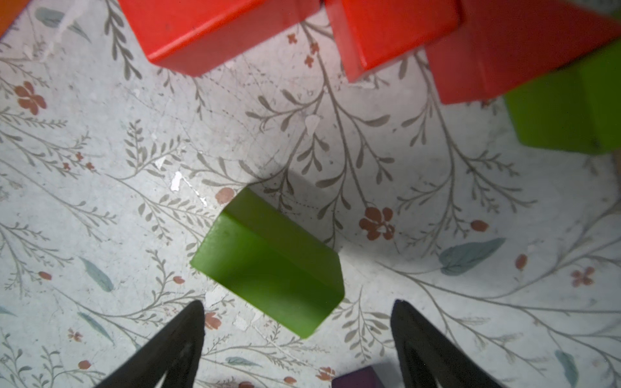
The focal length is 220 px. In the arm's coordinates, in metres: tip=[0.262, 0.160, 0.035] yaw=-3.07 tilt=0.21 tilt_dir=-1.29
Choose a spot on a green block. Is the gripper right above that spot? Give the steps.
Green block: pixel (268, 265)
Where the gripper would land: (302, 314)
Gap right in the image ≈ -0.014 m
Gap up in the image ≈ 0.024 m
Image right, in the arm's axes = (cos(yaw), sin(yaw)) = (cos(-3.07), sin(-3.07)) = (-0.997, -0.072)
Image up, in the arm's axes = (-sin(yaw), cos(yaw)) = (0.072, -0.997)
Move = gap right × image right + gap up × image up = -0.014 × (-0.997, -0.072) + 0.024 × (0.072, -0.997) = (0.016, -0.023) m
New position = tip + move = (0.262, 0.160) + (0.016, -0.023) = (0.278, 0.137) m
Distance to move = √(0.016² + (-0.023)²) = 0.028 m
Lined up (within 0.02 m)? 0.028 ≥ 0.02, so no
